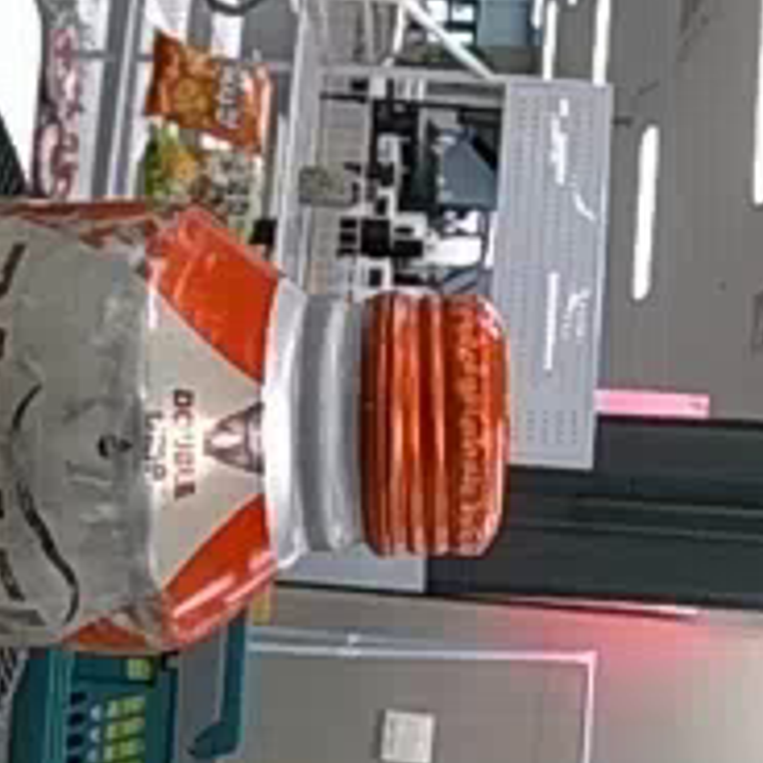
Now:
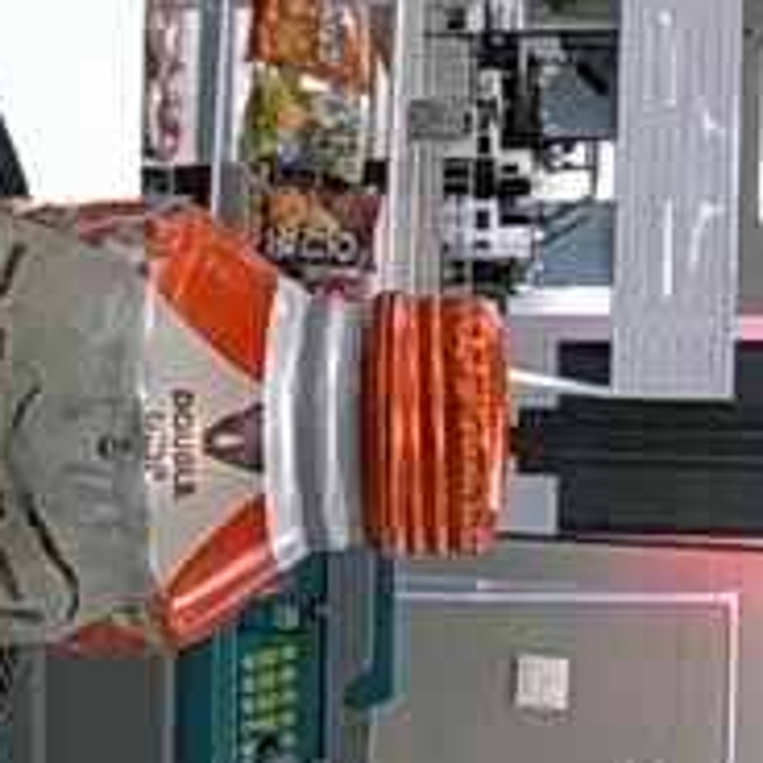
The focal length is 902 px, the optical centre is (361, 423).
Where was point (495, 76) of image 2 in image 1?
[394, 142]
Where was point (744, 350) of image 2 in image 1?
[604, 423]
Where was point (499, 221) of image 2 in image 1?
[392, 281]
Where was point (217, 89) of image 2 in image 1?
[114, 137]
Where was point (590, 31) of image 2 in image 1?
[485, 108]
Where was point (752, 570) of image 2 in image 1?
[608, 632]
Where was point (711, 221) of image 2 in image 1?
[581, 298]
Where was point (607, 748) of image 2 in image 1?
out of view
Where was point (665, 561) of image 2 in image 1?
[529, 621]
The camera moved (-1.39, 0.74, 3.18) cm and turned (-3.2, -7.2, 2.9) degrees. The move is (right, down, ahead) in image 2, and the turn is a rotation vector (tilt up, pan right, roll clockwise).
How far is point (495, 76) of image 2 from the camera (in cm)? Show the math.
Match in image 1: (394, 142)
Lens distortion: small
Corrected for the turn = (394, 142) rotated by (3.2, 7.2, -2.9) degrees = (494, 78)
Shift in y = 78 - 76 = 2 px, too small to triangulate
Depth: about 915.6 cm
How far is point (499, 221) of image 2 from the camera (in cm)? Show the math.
Match in image 1: (392, 281)
Lens distortion: small
Corrected for the turn = (392, 281) rotated by (3.2, 7.2, -2.9) degrees = (499, 222)
Shift in y = 222 - 221 = 1 px, too small to triangulate
Depth: about 805.8 cm
